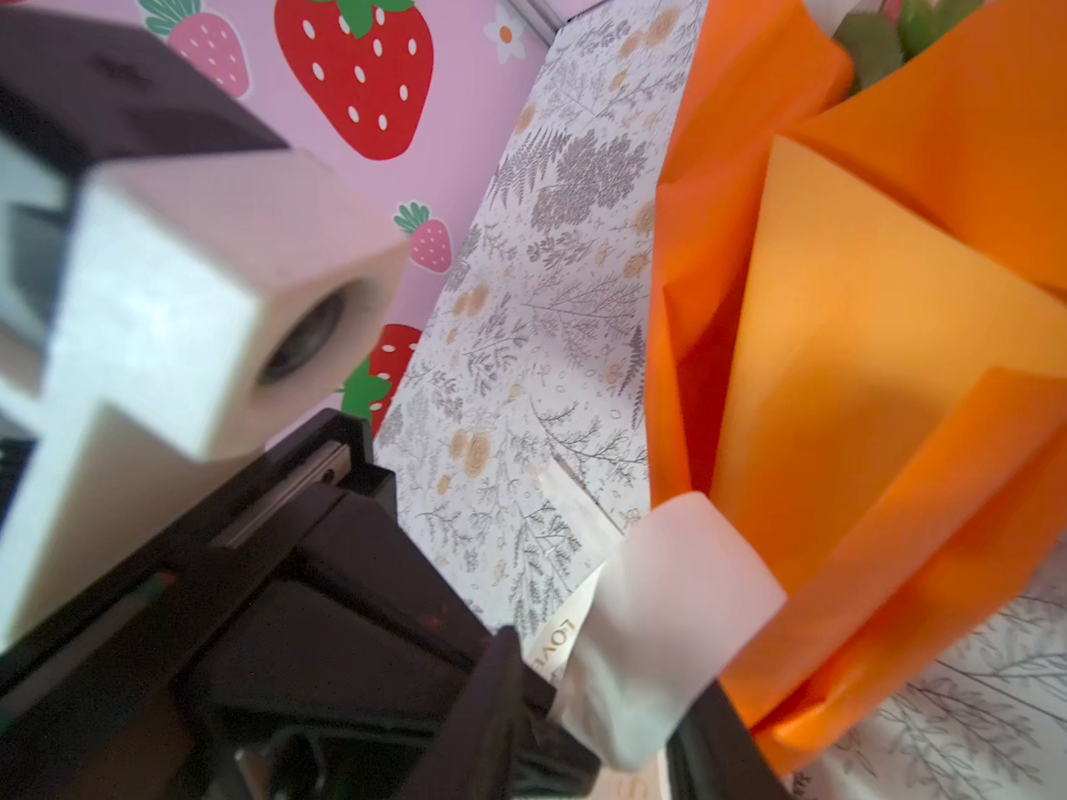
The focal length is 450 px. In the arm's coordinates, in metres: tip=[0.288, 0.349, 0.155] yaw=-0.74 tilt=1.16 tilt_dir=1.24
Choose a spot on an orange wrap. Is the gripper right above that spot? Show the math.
Orange wrap: at (906, 377)
Spot straight below the gripper: (586, 652)
Gap right in the image ~ 0.066 m
Gap up in the image ~ 0.061 m
Image right, in the arm's axes = (cos(yaw), sin(yaw)) = (cos(-0.74), sin(-0.74)) = (0.738, -0.674)
Image up, in the arm's axes = (-sin(yaw), cos(yaw)) = (0.674, 0.738)
Move = gap right * image right + gap up * image up = 0.066 * (0.738, -0.674) + 0.061 * (0.674, 0.738) = (0.090, 0.001) m
New position = tip + move = (0.288, 0.349) + (0.090, 0.001) = (0.378, 0.350) m
Distance to move = sqrt(0.090**2 + 0.001**2) = 0.090 m
Lined up (within 0.02 m)? 0.090 >= 0.02, so no
